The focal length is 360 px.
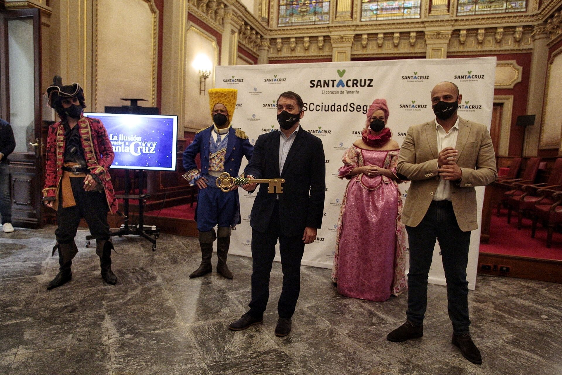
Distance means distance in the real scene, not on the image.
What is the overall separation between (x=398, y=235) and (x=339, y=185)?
89cm

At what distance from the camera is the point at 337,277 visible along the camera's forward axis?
125 inches

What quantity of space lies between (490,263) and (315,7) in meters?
9.59

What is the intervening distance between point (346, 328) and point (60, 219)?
2.37 meters

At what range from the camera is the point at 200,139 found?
3303mm

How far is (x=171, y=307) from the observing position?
2666 mm

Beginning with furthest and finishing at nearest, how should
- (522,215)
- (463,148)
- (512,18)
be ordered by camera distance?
(512,18) → (522,215) → (463,148)

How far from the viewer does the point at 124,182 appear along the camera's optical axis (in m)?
5.55

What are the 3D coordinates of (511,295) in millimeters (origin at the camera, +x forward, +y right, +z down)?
(3197, 2040, 952)

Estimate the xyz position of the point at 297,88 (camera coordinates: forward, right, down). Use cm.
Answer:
(385, 18, -106)

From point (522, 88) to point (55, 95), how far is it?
10648 millimetres

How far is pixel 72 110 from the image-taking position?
9.27ft

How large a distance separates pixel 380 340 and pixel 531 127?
30.3 ft

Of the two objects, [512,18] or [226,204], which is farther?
[512,18]

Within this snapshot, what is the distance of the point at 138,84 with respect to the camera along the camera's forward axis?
20.0 feet

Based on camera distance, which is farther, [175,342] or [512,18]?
[512,18]

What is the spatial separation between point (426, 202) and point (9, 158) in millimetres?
5234

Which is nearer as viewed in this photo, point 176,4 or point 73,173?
point 73,173

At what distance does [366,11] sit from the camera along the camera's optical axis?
34.5ft

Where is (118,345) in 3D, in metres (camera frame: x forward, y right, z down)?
(2.13, -0.96, 0.93)

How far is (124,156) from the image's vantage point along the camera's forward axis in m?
4.26

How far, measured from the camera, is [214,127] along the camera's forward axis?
3.32 meters

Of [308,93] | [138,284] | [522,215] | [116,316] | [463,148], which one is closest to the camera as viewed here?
[463,148]
